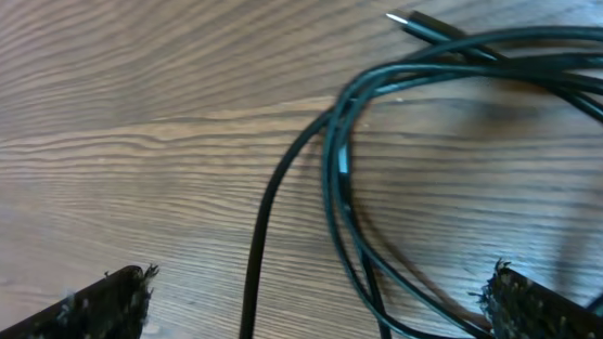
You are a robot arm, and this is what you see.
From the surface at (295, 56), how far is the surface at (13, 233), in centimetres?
Roughly 40.4 centimetres.
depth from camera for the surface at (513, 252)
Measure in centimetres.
Roughly 14.2 centimetres.
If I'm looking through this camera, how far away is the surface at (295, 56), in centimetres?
Roughly 17.2 centimetres.
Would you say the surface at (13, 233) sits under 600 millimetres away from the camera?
Yes.
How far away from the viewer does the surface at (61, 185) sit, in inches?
Roughly 12.6 inches.
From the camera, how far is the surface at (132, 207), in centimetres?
Roughly 27.2 centimetres.
